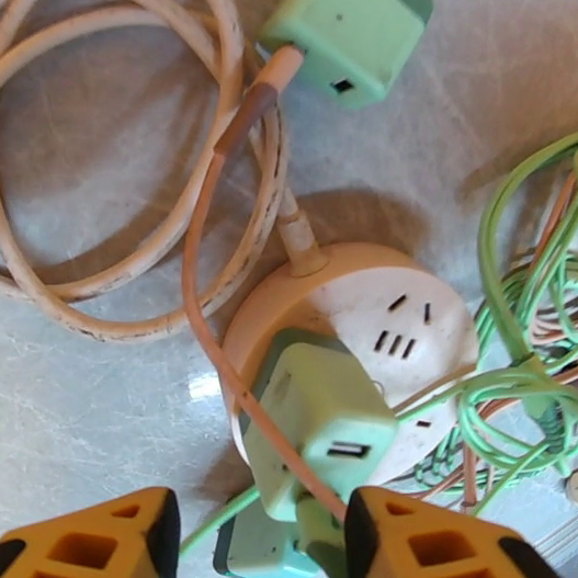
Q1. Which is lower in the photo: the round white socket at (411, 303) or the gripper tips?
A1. In the photo, the gripper tips appear lower than the round white socket at (411, 303).

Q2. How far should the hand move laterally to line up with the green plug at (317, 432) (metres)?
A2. Approximately 0.012 metres right.

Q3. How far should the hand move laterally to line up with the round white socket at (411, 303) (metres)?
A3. Approximately 0.051 metres right.

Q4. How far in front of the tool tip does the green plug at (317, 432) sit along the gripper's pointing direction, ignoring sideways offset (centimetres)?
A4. Roughly 1.5 centimetres ahead of the tips.

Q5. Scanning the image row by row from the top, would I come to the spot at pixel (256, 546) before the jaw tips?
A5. No.

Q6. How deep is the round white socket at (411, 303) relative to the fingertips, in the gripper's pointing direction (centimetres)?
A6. Estimated 7.0 centimetres.

